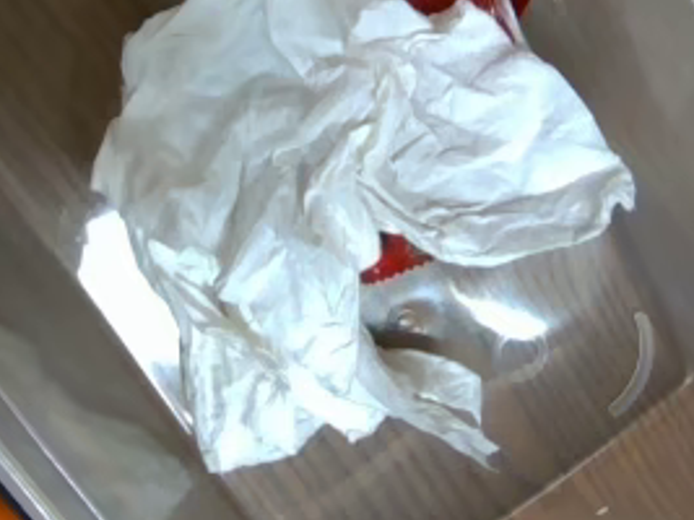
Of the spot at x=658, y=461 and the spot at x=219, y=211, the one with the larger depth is the spot at x=658, y=461.
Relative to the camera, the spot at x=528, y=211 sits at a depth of 23.9 cm.
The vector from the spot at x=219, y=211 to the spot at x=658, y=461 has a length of 20.1 cm.
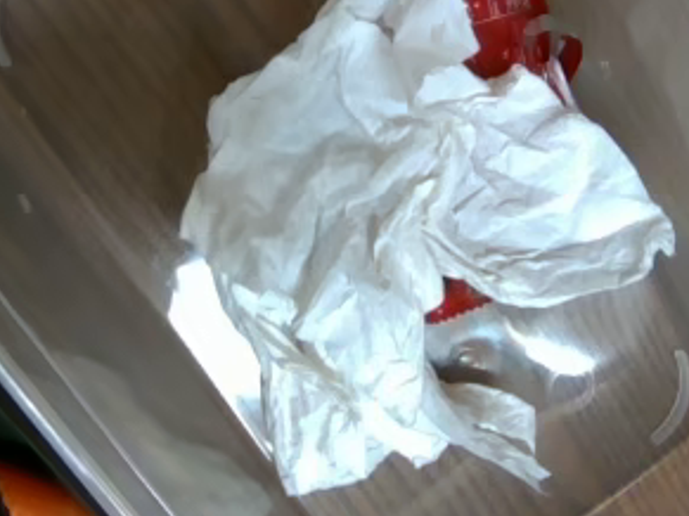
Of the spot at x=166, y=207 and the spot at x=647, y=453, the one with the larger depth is the spot at x=647, y=453.
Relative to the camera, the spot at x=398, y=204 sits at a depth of 22.2 cm.
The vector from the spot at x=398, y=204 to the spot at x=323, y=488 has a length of 11.8 cm.
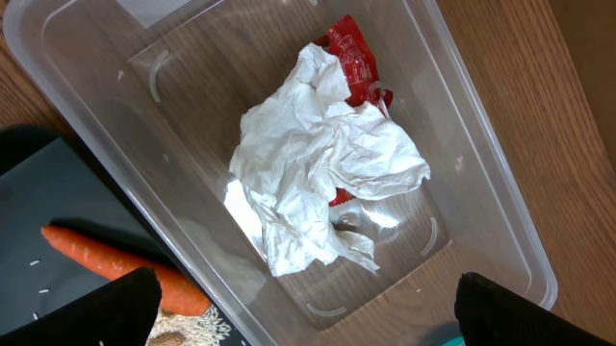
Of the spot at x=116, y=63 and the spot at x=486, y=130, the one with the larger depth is the spot at x=116, y=63.
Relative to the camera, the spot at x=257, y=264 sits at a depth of 27.4 cm.
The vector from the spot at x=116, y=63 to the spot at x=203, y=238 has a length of 14.9 cm.
